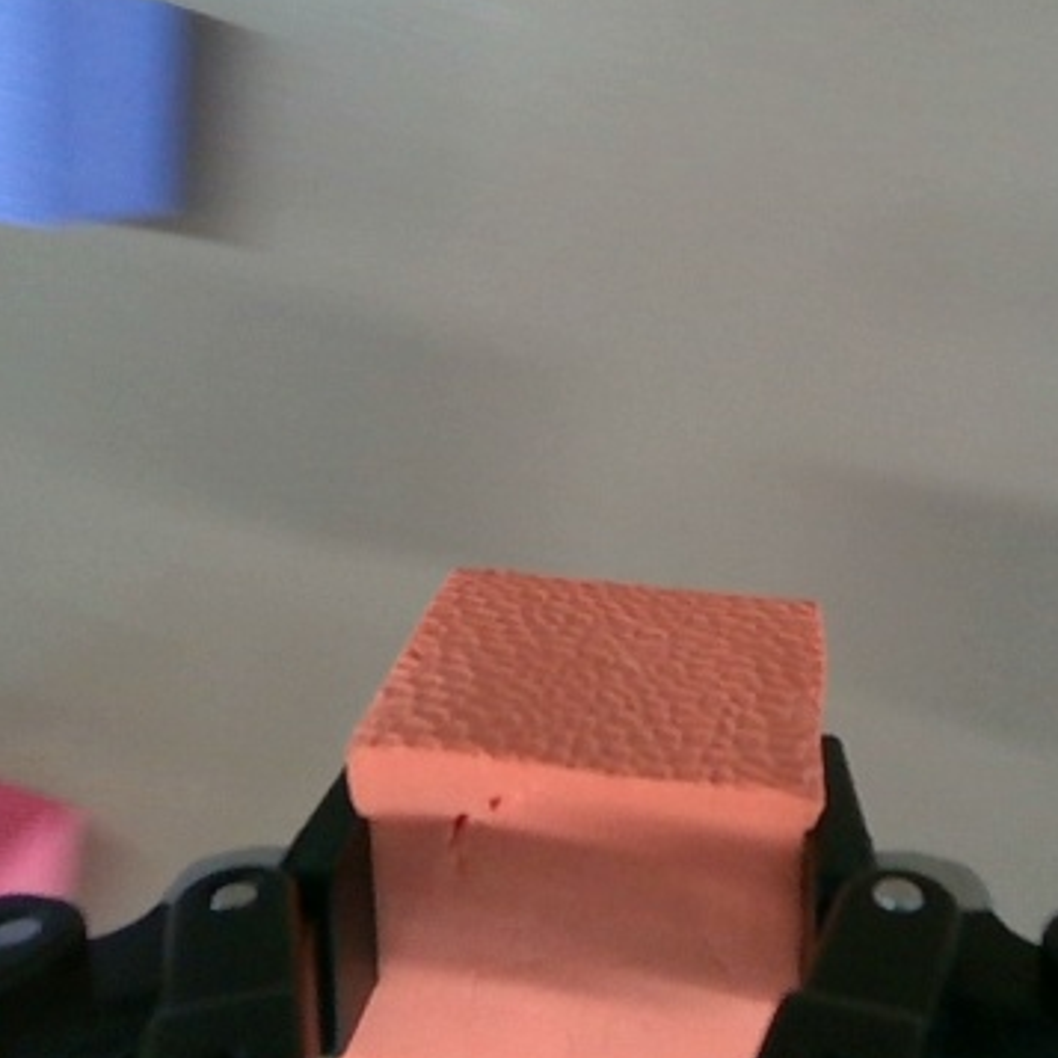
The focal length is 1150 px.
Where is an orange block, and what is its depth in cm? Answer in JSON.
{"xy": [591, 786], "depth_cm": 12.7}
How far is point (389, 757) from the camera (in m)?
0.129
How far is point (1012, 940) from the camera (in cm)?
11.6
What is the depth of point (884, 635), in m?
0.338
